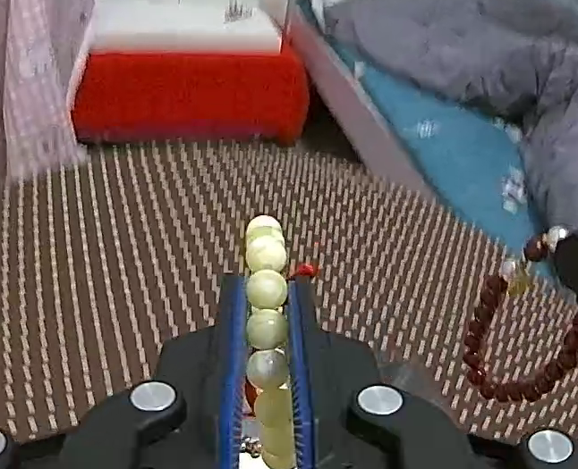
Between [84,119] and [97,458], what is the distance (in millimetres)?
1511

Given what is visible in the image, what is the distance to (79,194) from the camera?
0.42 meters

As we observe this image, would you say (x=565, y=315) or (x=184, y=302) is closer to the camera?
(x=184, y=302)

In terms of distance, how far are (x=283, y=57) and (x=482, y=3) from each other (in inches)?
25.27

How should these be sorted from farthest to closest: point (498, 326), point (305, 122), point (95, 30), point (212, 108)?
point (305, 122)
point (212, 108)
point (95, 30)
point (498, 326)

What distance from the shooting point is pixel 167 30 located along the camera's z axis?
144.2 cm

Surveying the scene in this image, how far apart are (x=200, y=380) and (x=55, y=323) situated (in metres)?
0.28

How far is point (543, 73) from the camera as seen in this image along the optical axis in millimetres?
1103

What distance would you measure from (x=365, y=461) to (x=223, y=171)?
0.42m

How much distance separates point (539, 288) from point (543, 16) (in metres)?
1.39

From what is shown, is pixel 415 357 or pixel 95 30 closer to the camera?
pixel 415 357

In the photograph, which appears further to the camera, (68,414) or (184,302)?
(184,302)

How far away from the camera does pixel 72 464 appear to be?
0.211 feet

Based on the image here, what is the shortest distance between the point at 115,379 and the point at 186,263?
0.11m

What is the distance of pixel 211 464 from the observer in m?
0.07

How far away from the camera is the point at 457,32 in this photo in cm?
139.0

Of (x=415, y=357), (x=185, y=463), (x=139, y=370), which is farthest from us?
(x=415, y=357)

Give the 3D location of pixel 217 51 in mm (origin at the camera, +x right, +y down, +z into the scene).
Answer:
(-195, -503, 1456)

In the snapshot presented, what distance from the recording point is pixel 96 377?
307 millimetres

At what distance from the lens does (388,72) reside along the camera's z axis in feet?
4.46

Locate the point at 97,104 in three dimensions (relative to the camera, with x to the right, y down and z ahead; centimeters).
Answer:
(-52.7, -34.8, 142.3)

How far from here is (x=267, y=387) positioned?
4.93 inches

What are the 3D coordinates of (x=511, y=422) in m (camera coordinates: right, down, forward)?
(0.145, 0.127, 0.329)
